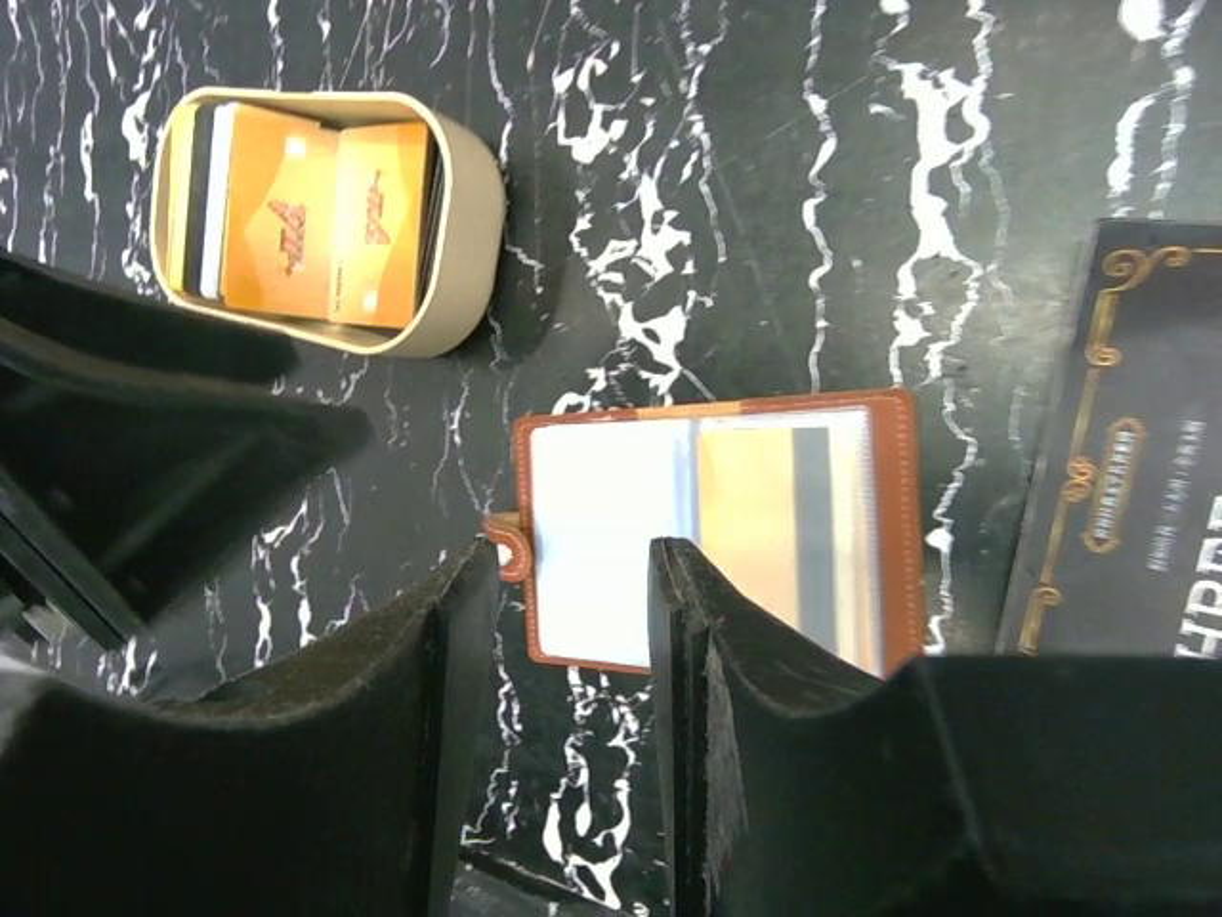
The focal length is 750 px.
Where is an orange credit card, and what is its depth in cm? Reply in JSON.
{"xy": [384, 161], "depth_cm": 32.1}
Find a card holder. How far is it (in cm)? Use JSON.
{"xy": [749, 478], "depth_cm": 26.5}
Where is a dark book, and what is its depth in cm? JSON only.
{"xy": [1117, 562], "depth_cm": 21.4}
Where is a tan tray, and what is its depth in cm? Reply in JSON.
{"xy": [451, 306], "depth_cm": 29.8}
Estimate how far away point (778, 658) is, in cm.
8.4
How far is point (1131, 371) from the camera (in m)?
0.21
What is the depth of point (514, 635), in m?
0.33
